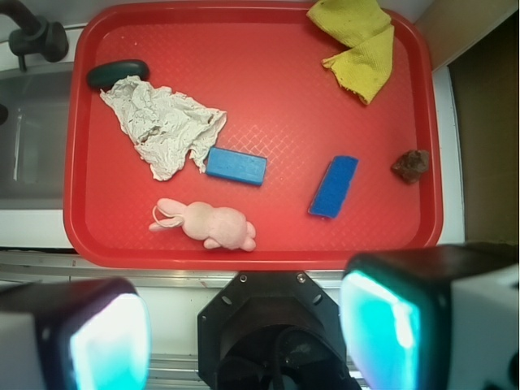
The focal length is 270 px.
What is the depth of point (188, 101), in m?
0.293
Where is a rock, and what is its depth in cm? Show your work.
Pixel: (411, 166)
Edges: (400, 178), (425, 150)
Size in pixels = √((425 - 400)² + (178 - 150)²) = 38 px
True size ≈ 3.8 cm
Depth = focal length · true size / size in pixels = 270 · 3.8 / 38 = 27.0 cm
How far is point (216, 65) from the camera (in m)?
0.302
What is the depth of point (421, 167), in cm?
26.8
